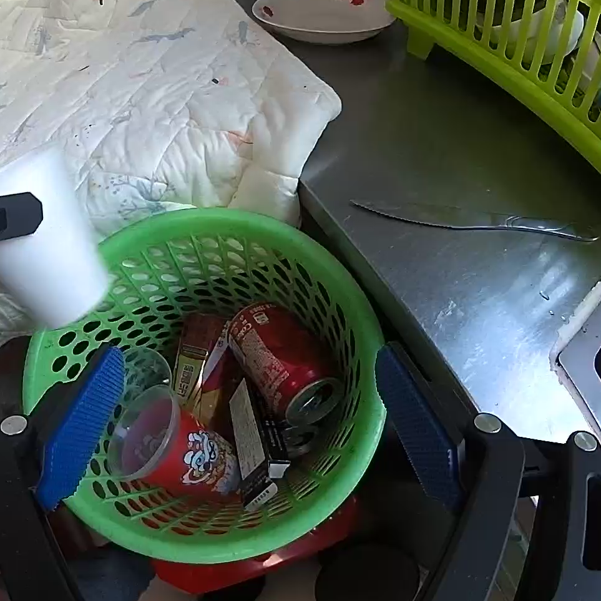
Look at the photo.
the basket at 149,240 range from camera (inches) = 13
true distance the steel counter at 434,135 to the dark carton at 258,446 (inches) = 12
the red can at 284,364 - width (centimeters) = 7
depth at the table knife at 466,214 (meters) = 0.25
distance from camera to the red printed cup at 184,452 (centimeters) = 26
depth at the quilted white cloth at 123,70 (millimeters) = 412
